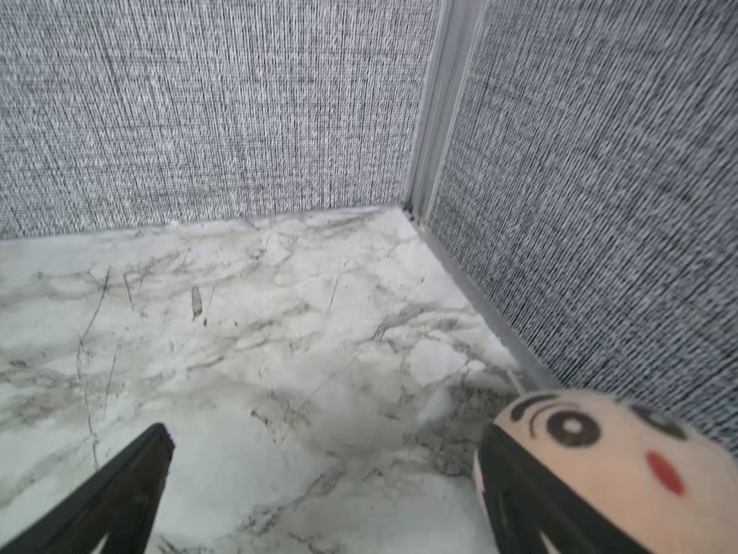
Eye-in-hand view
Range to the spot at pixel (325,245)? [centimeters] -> The depth is 39.8cm.
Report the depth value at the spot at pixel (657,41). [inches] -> That's 9.6in.
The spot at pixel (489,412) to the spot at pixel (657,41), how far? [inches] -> My estimate is 11.0in.
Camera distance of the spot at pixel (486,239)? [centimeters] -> Looks like 42.2cm.
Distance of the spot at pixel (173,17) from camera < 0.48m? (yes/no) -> Yes
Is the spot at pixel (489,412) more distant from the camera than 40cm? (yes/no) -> No
